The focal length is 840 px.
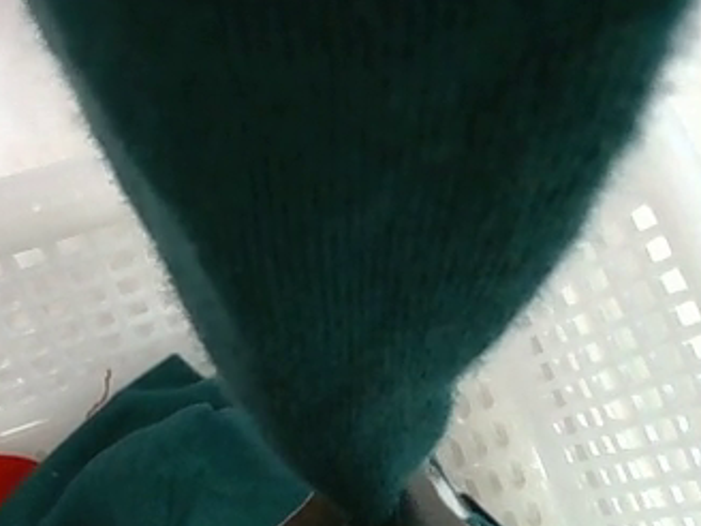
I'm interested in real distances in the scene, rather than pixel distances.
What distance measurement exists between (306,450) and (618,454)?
0.208m

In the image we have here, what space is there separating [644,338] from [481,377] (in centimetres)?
7.2

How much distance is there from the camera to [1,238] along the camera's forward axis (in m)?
0.200

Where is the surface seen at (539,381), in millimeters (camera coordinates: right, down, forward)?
(70, 44, 304)

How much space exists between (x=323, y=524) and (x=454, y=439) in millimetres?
210

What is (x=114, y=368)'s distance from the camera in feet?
0.895

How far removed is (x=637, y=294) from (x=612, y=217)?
2.5 centimetres

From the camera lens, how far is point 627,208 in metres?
0.250

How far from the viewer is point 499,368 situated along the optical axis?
0.312 meters

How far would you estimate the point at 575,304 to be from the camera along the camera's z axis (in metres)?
0.279

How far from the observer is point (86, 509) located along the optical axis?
0.788 ft

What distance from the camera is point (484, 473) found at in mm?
301

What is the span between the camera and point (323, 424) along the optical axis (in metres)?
0.094

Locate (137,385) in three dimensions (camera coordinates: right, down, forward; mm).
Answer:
(-69, 40, 272)

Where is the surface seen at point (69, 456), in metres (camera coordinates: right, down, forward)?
(-0.088, 0.060, 0.259)

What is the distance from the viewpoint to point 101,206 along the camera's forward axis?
0.678 feet
